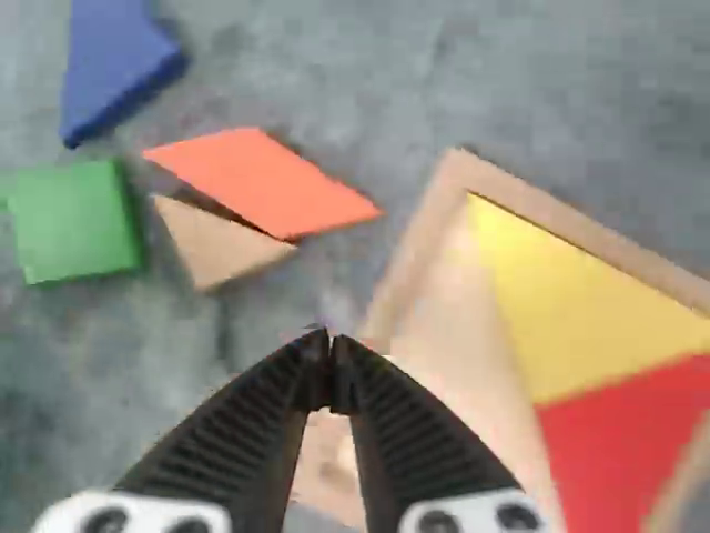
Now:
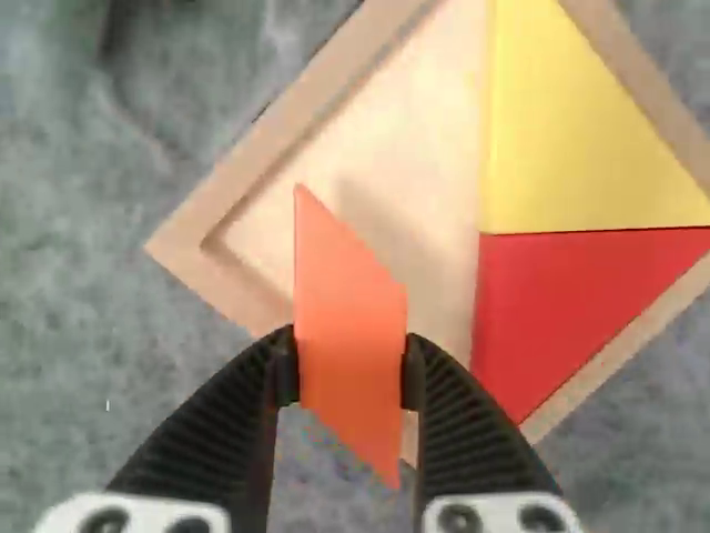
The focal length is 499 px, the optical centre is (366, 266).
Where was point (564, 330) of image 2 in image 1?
[633, 461]
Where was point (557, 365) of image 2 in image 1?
[639, 493]
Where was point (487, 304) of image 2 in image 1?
[558, 458]
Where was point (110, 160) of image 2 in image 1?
hidden
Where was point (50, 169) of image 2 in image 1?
hidden
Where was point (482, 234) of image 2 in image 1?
[533, 399]
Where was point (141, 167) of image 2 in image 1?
hidden
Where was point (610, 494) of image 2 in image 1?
out of view
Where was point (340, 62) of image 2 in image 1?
[383, 311]
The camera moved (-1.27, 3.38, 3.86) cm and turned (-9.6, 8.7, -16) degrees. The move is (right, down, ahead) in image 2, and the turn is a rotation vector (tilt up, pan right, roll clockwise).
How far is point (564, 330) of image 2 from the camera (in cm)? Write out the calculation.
Same point in image 1: (633, 461)
Lens distortion: small
With the camera's turn undone = (633, 461) rotated by (9.6, -8.7, 16) degrees = (487, 410)
Parallax in y = 410 - 330 = 80 px
Pixels from centre = 410 - 266 = 144 px
Depth = (focal length * move down - pixels from centre * move ahead) / parallax = (499 * 3.38 - 144 * 3.86) / 80 = (1686.62 - 555.84) / 80 = 1130.78 / 80 = 14.1 cm
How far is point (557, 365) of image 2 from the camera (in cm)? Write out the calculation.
Same point in image 1: (639, 493)
Lens distortion: small
With the camera's turn undone = (639, 493) rotated by (9.6, -8.7, 16) degrees = (482, 437)
Parallax in x = 482 - 557 = -75 px
Pixels from centre = 482 - 366 = 116 px
Depth = (focal length * move right - pixels from centre * move ahead) / parallax = (499 * (-1.27) - 116 * 3.86) / (-75) = (-633.73 - 447.76) / (-75) = -1081.49 / (-75) = 14.4 cm
